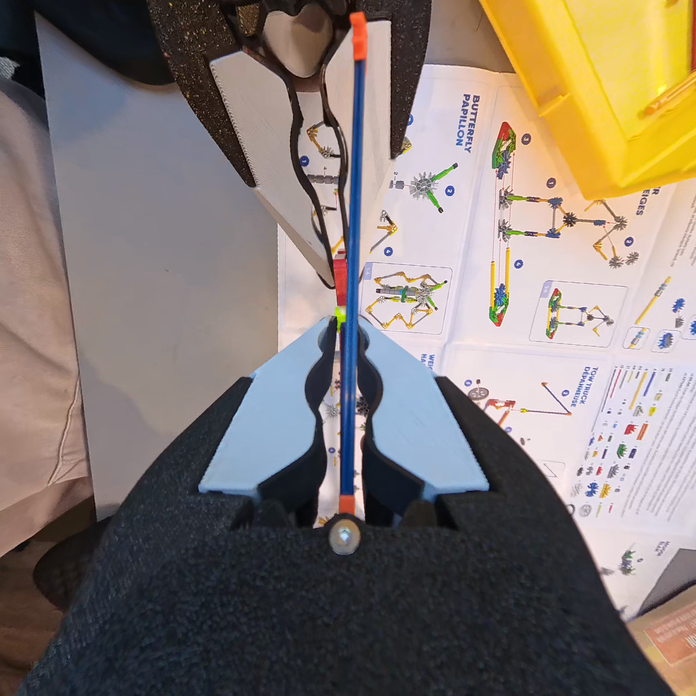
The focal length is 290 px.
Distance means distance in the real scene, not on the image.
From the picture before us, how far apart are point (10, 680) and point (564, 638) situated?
298.9cm

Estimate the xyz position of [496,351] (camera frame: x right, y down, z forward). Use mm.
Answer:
(128, 3, 252)

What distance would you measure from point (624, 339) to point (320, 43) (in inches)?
11.84

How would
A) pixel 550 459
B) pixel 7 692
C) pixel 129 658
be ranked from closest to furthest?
pixel 129 658, pixel 550 459, pixel 7 692

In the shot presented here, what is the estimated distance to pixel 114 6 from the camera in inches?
6.72

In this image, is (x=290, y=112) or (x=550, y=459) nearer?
(x=290, y=112)

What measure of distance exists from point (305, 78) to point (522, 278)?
20.0 cm

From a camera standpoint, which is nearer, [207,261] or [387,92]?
[387,92]

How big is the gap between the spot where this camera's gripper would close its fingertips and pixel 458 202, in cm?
14.0

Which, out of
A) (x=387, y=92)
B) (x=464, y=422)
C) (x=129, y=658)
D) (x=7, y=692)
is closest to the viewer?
(x=129, y=658)

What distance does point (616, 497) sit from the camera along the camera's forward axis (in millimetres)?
297

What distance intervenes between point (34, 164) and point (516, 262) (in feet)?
1.225

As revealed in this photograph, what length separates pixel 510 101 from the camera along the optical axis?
0.198 metres

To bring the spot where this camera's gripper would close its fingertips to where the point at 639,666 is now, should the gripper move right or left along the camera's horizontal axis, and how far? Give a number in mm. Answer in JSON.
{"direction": "right", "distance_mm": 42}

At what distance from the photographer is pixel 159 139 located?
0.206 m

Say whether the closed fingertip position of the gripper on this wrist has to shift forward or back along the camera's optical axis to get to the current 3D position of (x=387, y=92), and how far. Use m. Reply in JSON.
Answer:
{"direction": "back", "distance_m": 0.041}

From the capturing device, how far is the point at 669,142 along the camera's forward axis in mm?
166

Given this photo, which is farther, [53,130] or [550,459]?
[550,459]

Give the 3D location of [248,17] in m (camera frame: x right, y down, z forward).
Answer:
(-0.033, -0.110, 0.097)

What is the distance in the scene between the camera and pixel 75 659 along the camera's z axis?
0.135ft

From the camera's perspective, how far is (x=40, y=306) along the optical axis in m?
0.225

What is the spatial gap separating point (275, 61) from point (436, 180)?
129 mm

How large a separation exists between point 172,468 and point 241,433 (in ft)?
0.053

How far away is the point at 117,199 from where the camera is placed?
0.717 feet

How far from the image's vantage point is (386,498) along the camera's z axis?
0.074 m

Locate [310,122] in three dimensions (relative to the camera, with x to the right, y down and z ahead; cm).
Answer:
(-2.6, -15.6, 20.2)

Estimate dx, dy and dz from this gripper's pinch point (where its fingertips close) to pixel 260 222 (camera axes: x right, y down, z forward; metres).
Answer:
(-0.067, -0.081, 0.070)
